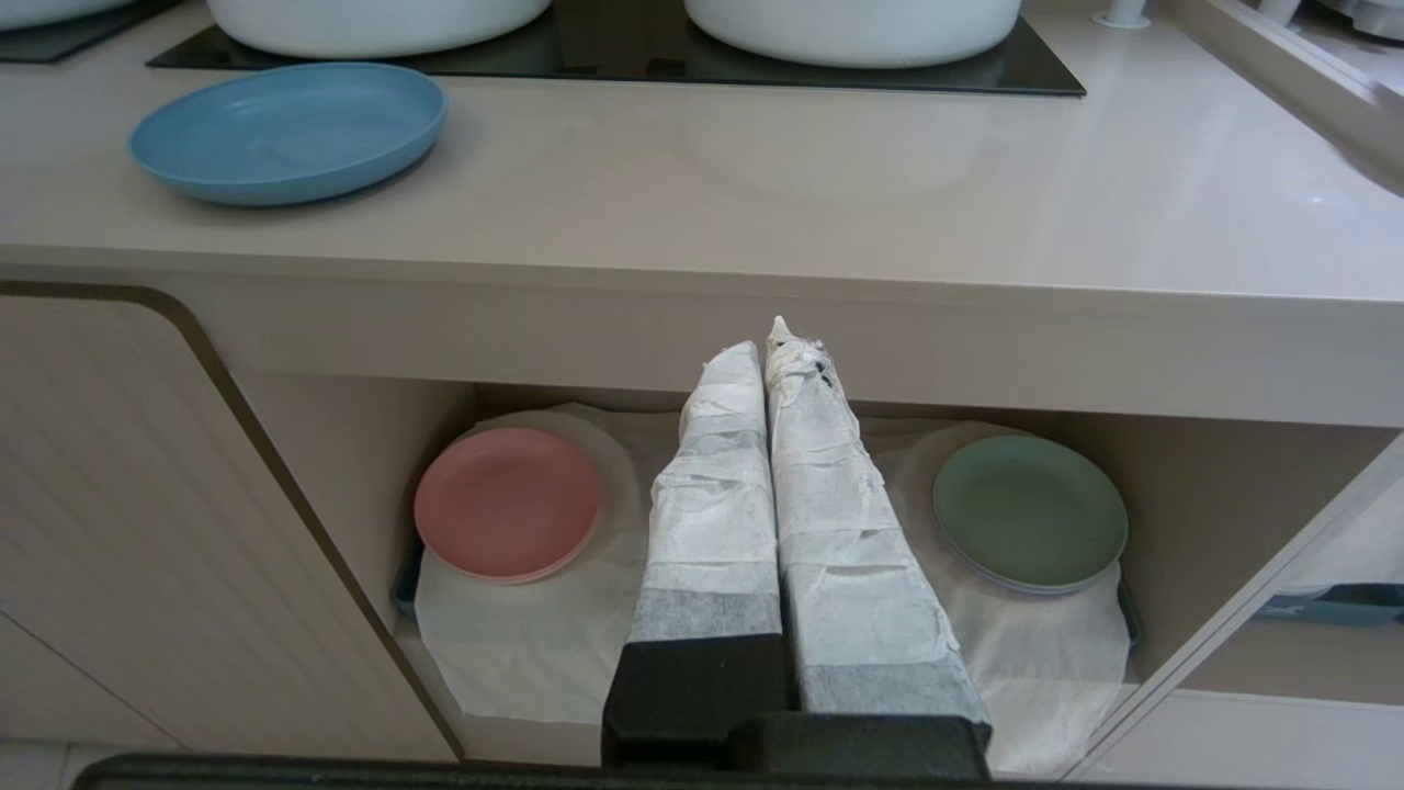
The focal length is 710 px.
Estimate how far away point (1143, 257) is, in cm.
40.7
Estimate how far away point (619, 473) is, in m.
0.833
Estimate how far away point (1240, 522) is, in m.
0.598
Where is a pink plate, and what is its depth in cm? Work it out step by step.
Pixel: (509, 486)
Edges: (420, 481), (593, 527)
Size in the image = sqrt((593 - 420)^2 + (527 - 481)^2) = 179 px
Actual size: about 19.3 cm
Depth = focal length * actual size / size in the image = 710 * 19.3 / 179 = 76.6 cm
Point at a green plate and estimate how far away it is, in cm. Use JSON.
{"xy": [1031, 511], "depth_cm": 77.8}
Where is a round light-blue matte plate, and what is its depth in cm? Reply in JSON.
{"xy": [299, 133], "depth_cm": 50.5}
